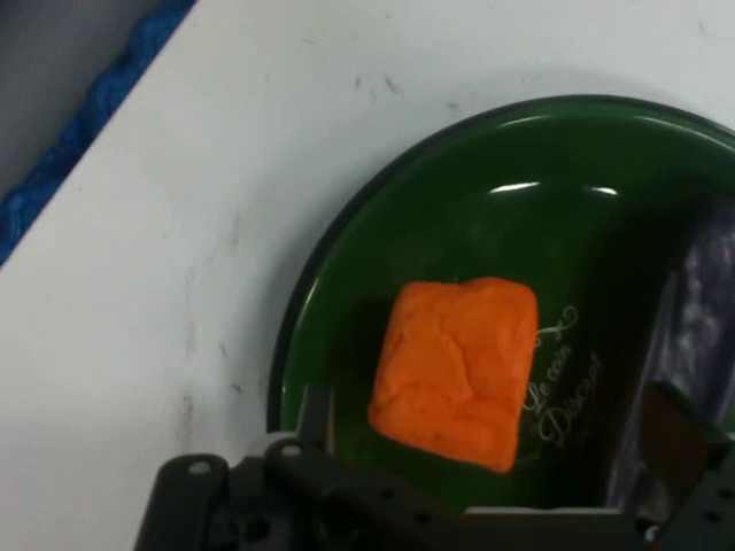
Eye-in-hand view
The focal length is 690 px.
The orange block measures 47 mm across.
As the crow flies, the green plate at (345, 277) to the eggplant at (696, 333) is 122 mm.
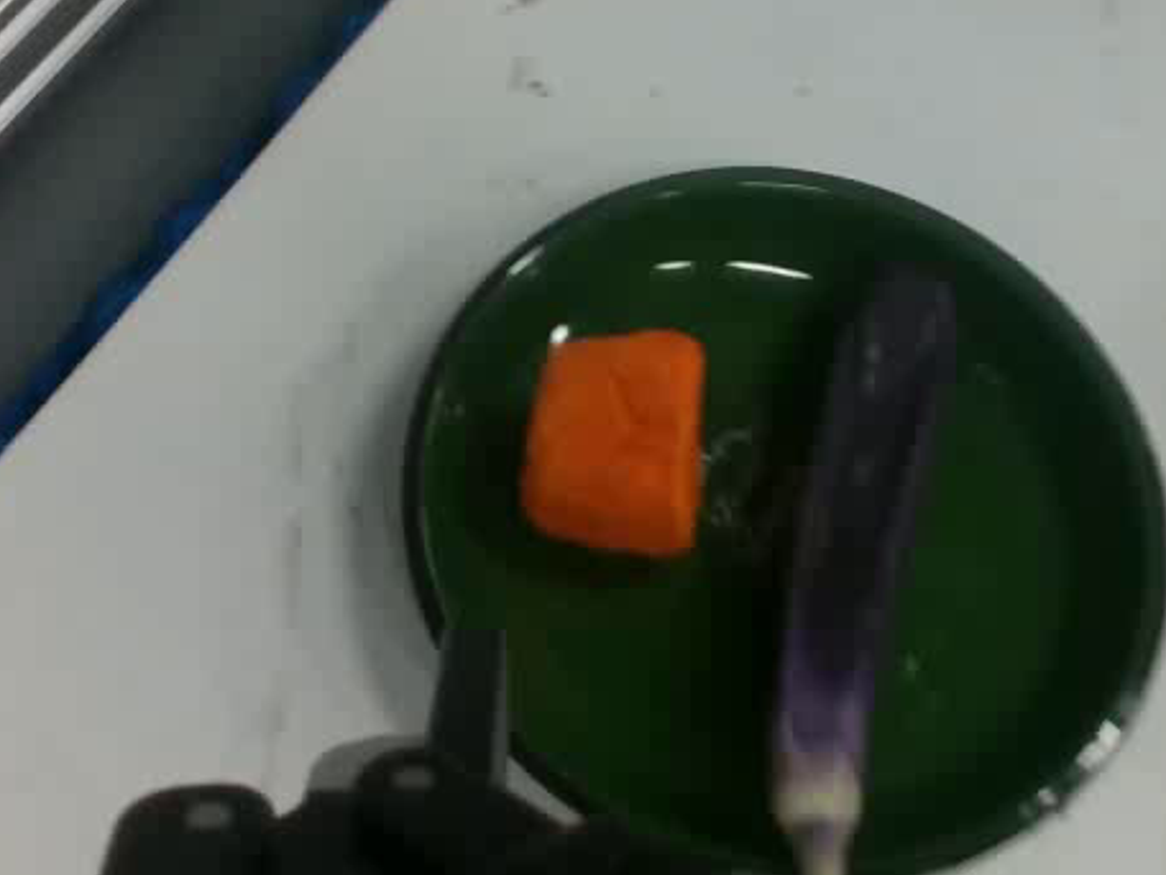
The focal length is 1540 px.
The carrot chunk measures 50 mm across.
As the crow flies, the eggplant at (860, 515) to the carrot chunk at (620, 438) is 72 mm.
